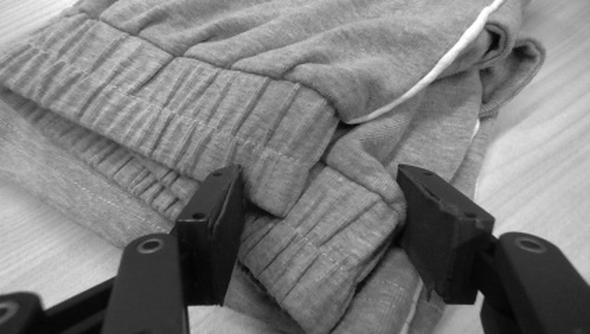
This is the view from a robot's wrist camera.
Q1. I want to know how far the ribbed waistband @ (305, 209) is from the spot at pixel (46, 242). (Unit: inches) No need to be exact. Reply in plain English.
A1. About 4 inches apart.

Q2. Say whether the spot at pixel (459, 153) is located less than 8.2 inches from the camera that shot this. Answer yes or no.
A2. yes

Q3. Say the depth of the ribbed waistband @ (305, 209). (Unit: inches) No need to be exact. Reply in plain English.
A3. I'd estimate 3 inches.

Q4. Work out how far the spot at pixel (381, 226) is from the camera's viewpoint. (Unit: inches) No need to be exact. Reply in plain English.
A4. I'd estimate 3 inches.

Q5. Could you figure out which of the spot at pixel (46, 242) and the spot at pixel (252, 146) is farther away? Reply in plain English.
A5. It's the spot at pixel (46, 242).

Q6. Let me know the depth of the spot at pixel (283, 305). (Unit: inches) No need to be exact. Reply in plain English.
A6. That's 3 inches.

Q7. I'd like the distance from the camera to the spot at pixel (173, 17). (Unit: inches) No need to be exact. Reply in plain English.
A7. 5 inches or so.

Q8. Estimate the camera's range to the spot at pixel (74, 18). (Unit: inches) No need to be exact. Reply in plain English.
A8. Maybe 5 inches.

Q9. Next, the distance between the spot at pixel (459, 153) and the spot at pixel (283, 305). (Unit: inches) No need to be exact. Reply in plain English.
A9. roughly 3 inches

